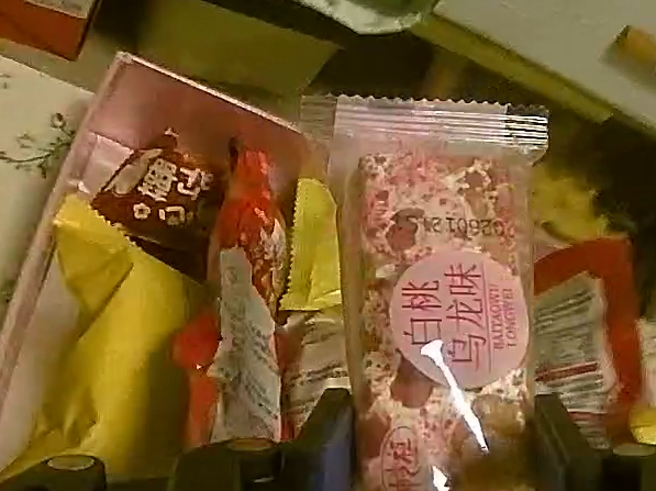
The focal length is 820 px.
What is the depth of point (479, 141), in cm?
17.2
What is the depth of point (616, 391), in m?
0.278
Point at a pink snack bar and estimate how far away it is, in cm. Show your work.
Location: (437, 330)
Endpoints: (349, 343), (530, 339)
Size in pixels = sqrt((530 - 349)**2 + (343 - 339)**2) = 181 px
Real size ~ 3.3 cm
Depth = focal length * real size / size in pixels = 820 * 3.3 / 181 = 15.0 cm
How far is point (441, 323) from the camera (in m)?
0.150
